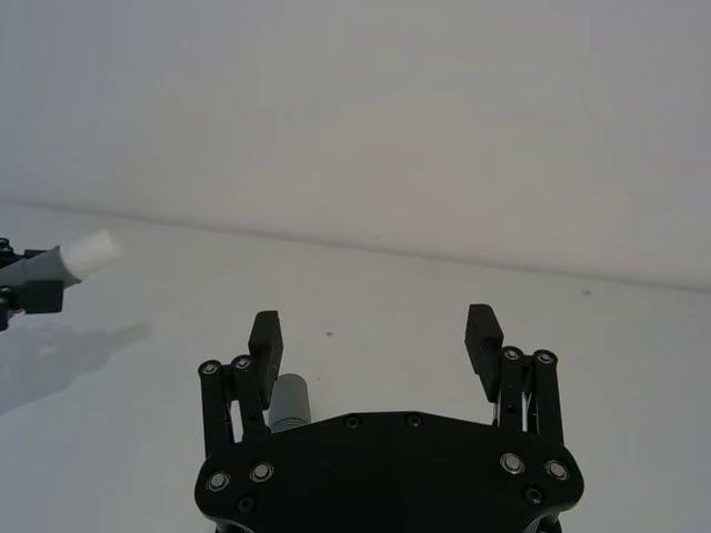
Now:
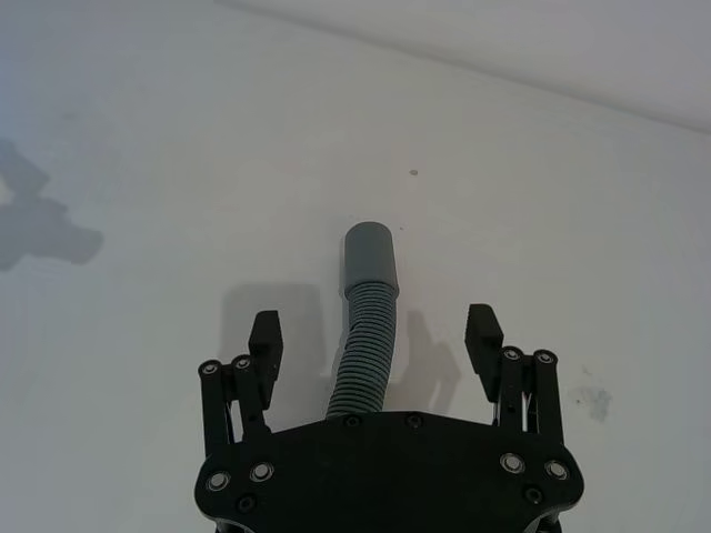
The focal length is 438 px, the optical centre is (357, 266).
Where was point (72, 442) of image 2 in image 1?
out of view
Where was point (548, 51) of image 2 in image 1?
[415, 240]
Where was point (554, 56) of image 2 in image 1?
[420, 242]
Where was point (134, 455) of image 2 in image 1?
out of view
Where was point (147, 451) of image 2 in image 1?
out of view
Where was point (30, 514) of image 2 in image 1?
out of view
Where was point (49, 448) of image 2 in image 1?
out of view
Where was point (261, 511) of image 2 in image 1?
on the gripper
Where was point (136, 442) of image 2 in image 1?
out of view
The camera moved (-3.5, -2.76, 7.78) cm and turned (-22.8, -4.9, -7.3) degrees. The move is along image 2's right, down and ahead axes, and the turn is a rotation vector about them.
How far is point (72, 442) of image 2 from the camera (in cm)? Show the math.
Match in image 1: out of view, so can't triangulate
Depth ≈ 18.6 cm
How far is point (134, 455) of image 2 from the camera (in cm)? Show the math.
Match in image 1: out of view, so can't triangulate
Depth ≈ 18.5 cm
